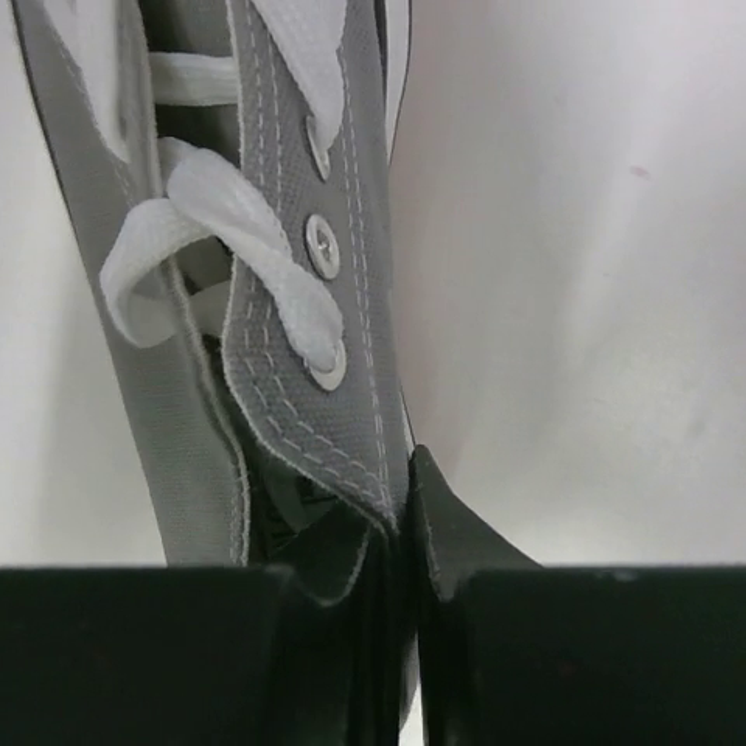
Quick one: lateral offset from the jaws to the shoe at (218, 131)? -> 0.029 meters left
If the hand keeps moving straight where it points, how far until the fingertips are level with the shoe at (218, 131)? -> 0.015 meters
